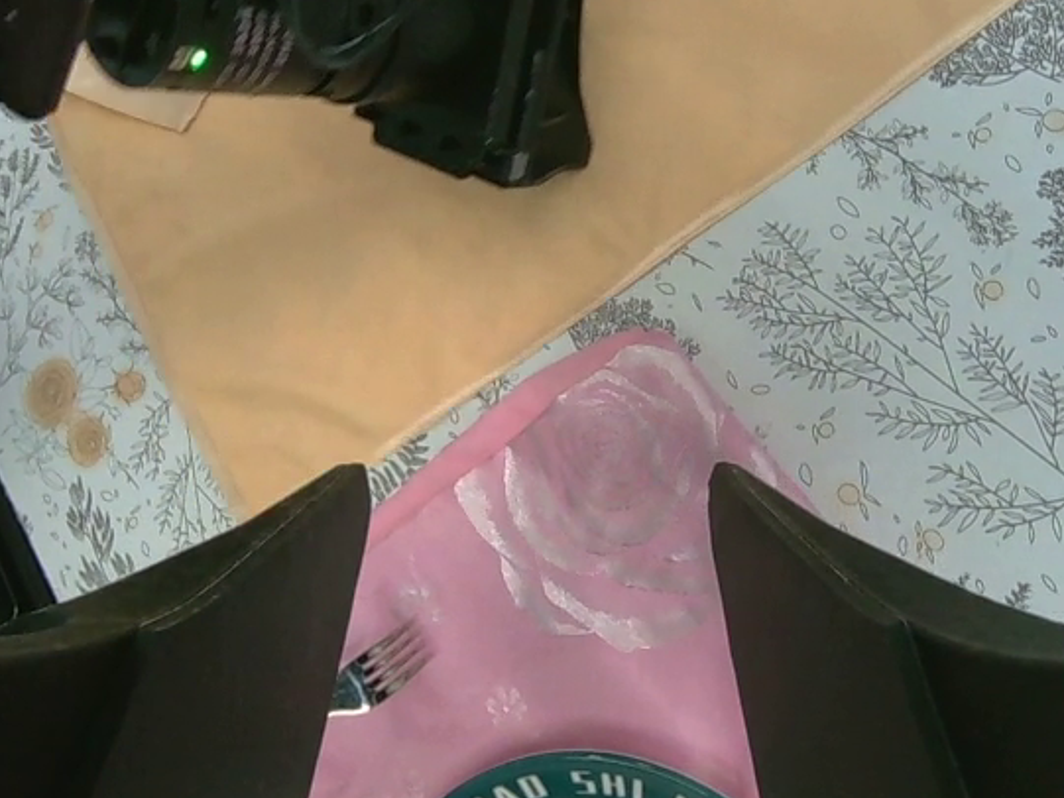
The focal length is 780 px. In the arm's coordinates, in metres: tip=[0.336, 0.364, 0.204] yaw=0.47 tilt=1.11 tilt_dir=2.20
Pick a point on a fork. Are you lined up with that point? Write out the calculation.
Fork: at (396, 659)
Where the gripper would land, going straight down: (665, 517)
Offset right in the picture ≈ -0.123 m
Offset up in the picture ≈ -0.061 m
Picture right, in the arm's axes = (cos(yaw), sin(yaw)) = (cos(0.47), sin(0.47)) = (0.892, 0.453)
Picture up, in the arm's axes = (-sin(yaw), cos(yaw)) = (-0.453, 0.892)
Move = offset right * picture right + offset up * picture up = -0.123 * (0.892, 0.453) + (-0.061) * (-0.453, 0.892) = (-0.082, -0.110) m
New position = tip + move = (0.336, 0.364) + (-0.082, -0.110) = (0.254, 0.254) m
Distance to move = sqrt((-0.082)^2 + (-0.110)^2) = 0.137 m
Lined up (within 0.02 m)? 0.137 >= 0.02, so no
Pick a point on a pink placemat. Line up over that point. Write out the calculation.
Pink placemat: at (545, 551)
Where the gripper would land, going straight down: (665, 517)
Offset right in the picture ≈ -0.053 m
Offset up in the picture ≈ -0.014 m
Picture right, in the arm's axes = (cos(yaw), sin(yaw)) = (cos(0.47), sin(0.47)) = (0.892, 0.453)
Picture up, in the arm's axes = (-sin(yaw), cos(yaw)) = (-0.453, 0.892)
Move = offset right * picture right + offset up * picture up = -0.053 * (0.892, 0.453) + (-0.014) * (-0.453, 0.892) = (-0.041, -0.036) m
New position = tip + move = (0.336, 0.364) + (-0.041, -0.036) = (0.295, 0.328) m
Distance to move = sqrt((-0.041)^2 + (-0.036)^2) = 0.055 m
Lined up before the move (within 0.02 m)? 0.055 >= 0.02, so no
